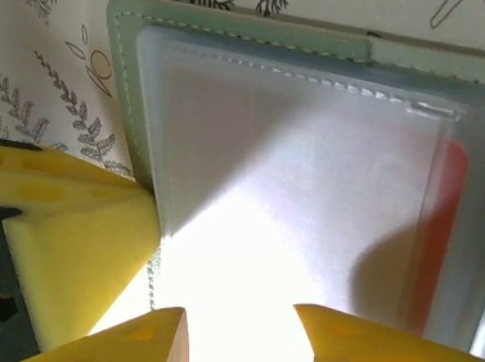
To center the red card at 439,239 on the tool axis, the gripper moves 3.1 cm to the right and 2.3 cm up.
